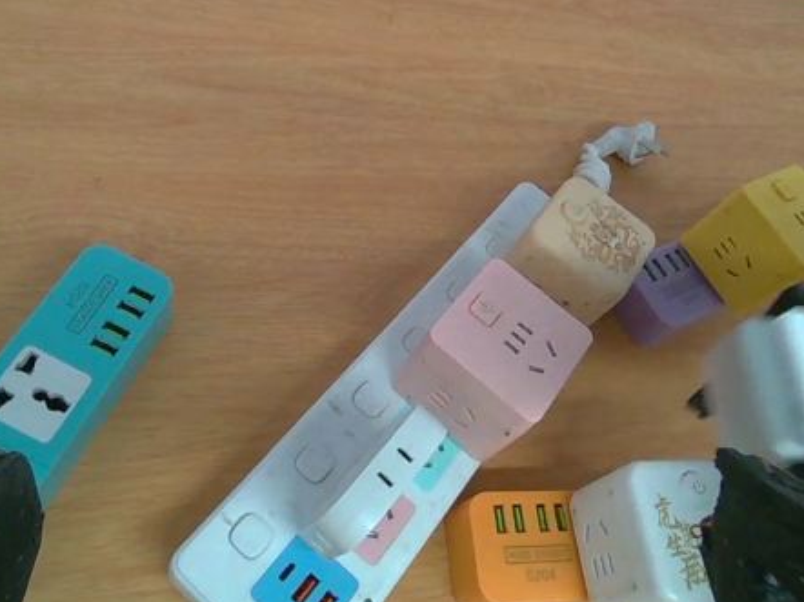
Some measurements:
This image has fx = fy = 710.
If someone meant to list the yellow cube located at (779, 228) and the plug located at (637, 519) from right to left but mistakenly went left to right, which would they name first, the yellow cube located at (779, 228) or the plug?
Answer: the plug
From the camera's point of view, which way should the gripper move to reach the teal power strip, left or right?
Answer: left
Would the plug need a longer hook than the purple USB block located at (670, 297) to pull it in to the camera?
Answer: no
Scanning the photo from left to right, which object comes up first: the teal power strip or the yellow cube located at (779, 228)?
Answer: the teal power strip
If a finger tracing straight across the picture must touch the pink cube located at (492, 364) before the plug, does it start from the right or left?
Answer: left
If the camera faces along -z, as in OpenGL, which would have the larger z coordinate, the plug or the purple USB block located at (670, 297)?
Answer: the plug
